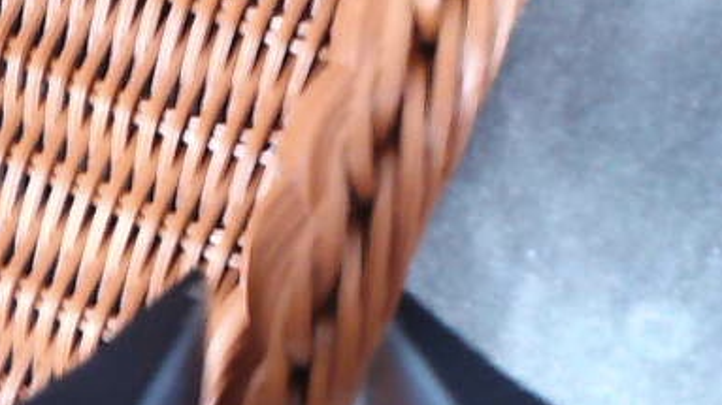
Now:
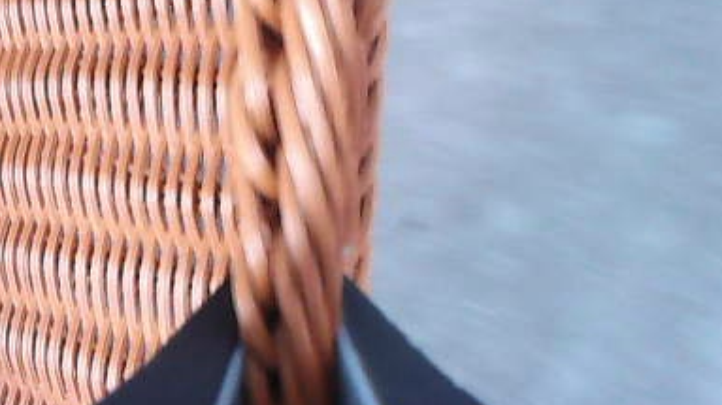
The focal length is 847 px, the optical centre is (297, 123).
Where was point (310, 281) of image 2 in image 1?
moved
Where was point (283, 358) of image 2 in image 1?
moved
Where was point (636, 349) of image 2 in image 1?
out of view
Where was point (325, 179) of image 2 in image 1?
moved
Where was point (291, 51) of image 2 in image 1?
moved
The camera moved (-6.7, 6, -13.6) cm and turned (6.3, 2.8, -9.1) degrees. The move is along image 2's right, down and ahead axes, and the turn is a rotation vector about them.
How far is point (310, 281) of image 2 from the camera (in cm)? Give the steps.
Same point in image 1: it moved, so can't triangulate
Depth by eye ~ 9.9 cm
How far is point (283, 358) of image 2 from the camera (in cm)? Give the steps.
Same point in image 1: it moved, so can't triangulate
Depth by eye ~ 9.9 cm
